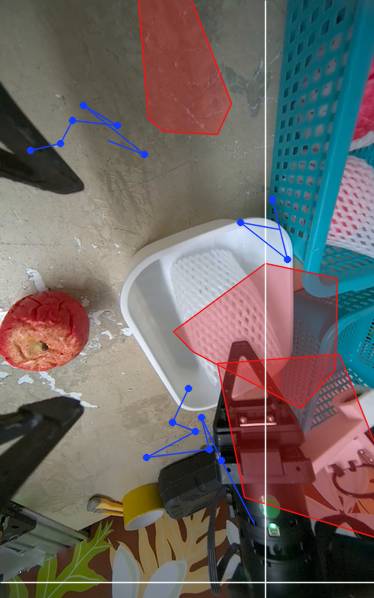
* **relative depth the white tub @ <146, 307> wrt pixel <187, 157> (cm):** 6.4
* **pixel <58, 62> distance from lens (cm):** 14.4
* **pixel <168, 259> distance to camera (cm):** 23.7
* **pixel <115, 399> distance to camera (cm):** 32.5
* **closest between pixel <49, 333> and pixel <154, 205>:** pixel <49, 333>
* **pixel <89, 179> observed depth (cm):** 18.1
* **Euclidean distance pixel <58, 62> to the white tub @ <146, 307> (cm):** 21.3
